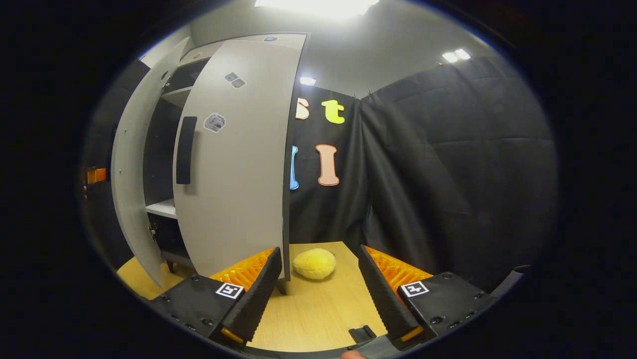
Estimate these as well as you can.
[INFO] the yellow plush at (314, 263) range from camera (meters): 0.641
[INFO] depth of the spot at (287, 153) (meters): 0.366
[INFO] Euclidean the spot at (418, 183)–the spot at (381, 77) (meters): 1.259
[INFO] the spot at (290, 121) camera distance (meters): 0.351
